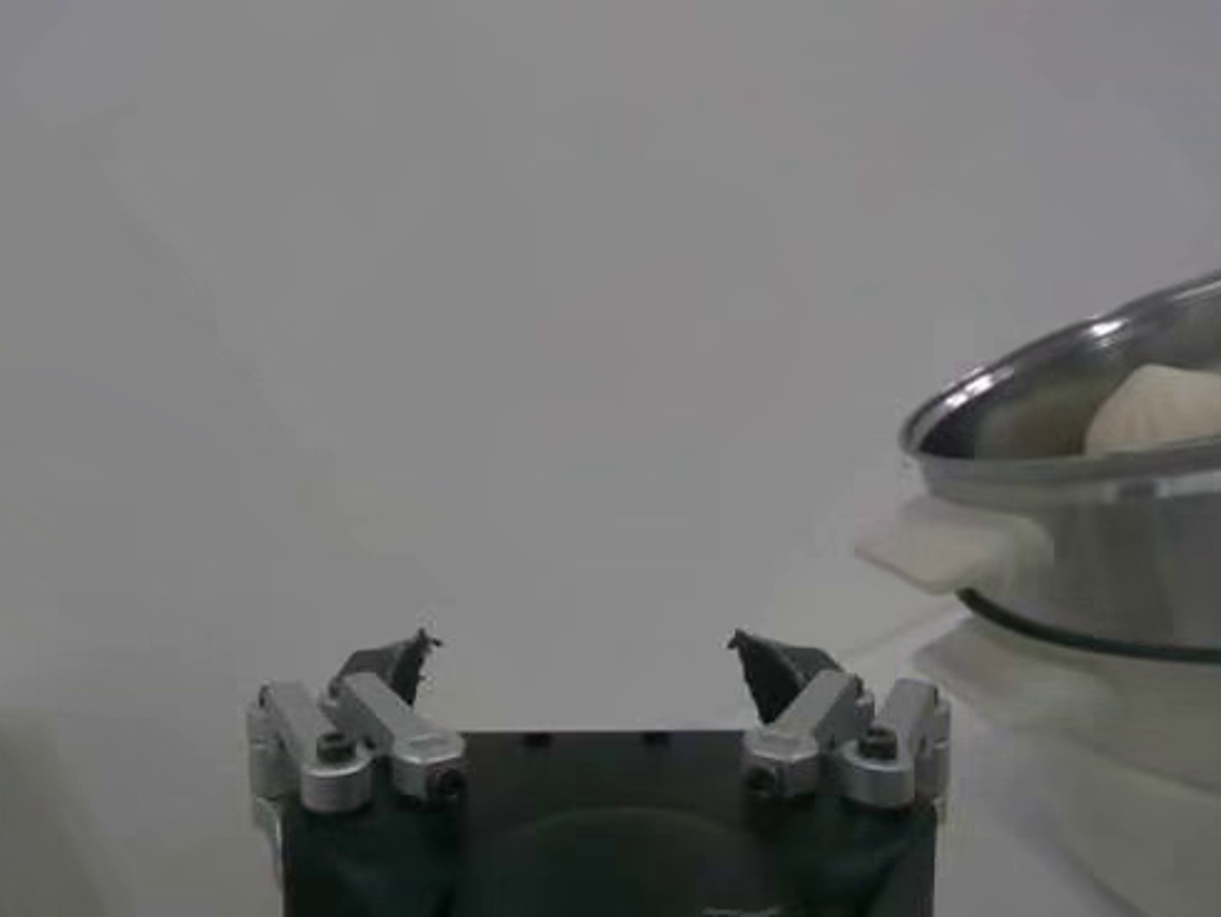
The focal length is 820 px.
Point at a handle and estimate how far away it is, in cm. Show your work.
Pixel: (948, 546)
Endpoints: (869, 531), (1037, 569)
Apparent span = √((1037 - 869)² + (569 - 531)²) = 172 px
Physical span ≈ 7.3 cm
Distance = focal length × physical span / apparent span = 820 × 7.3 / 172 = 34.8 cm
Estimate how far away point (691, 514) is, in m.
0.66
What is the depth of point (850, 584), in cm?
67.3
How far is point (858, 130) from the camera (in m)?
0.62
